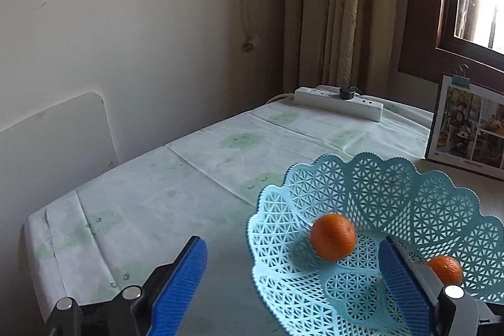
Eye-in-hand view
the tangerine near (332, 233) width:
37 mm.
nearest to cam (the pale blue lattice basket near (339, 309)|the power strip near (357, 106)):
The pale blue lattice basket.
